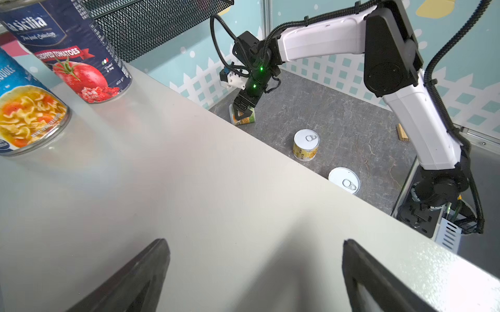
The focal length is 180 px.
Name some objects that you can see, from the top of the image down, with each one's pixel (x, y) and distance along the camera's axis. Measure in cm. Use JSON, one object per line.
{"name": "black mesh basket", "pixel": [134, 28], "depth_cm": 33.9}
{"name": "chopped tomatoes can", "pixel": [64, 35], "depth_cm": 18.5}
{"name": "white lidded can", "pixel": [306, 143], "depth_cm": 52.5}
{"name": "white lidded can", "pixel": [343, 177], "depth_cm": 45.3}

